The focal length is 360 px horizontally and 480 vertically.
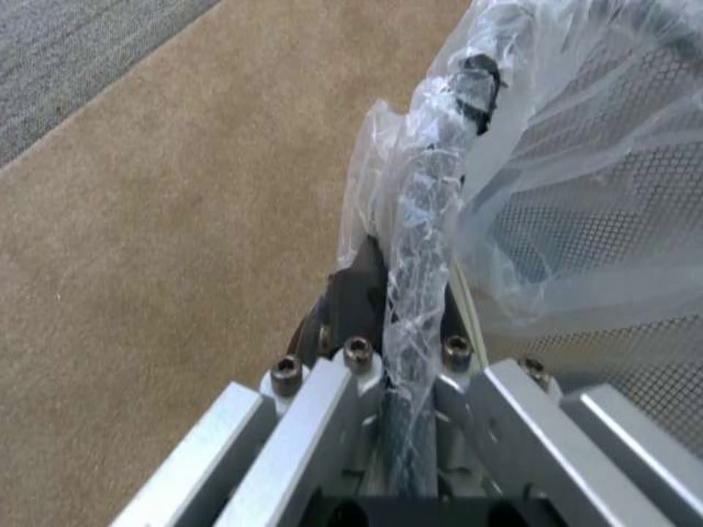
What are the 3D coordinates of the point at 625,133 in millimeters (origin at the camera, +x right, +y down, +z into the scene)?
(129, -45, 168)

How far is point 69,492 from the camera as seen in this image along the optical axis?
1.101 ft

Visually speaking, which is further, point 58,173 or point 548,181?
point 58,173

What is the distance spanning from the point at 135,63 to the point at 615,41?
61.1cm

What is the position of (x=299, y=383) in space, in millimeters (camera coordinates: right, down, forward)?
(-14, 24, 94)

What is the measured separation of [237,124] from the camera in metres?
0.551

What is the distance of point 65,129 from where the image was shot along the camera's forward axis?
1.531ft

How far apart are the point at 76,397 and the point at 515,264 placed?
42.5 cm

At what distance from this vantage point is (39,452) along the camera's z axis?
340mm

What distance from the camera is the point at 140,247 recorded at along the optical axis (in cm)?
44.0

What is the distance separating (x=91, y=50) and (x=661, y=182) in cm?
67.4

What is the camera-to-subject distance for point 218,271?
0.458m

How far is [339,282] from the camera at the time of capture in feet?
0.404

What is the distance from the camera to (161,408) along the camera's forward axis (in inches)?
15.05

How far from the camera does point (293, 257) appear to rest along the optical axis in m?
0.495

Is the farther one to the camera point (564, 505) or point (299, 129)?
point (299, 129)

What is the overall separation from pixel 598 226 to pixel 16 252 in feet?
1.802

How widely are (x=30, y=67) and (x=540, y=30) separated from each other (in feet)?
2.115

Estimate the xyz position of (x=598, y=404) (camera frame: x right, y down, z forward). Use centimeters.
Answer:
(5.2, 2.2, 7.5)

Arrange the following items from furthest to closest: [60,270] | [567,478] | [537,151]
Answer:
1. [60,270]
2. [537,151]
3. [567,478]

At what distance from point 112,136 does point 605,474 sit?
1.911ft

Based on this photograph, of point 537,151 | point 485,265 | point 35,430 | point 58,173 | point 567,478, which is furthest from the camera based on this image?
point 58,173

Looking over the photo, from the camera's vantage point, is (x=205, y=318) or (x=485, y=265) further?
(x=205, y=318)
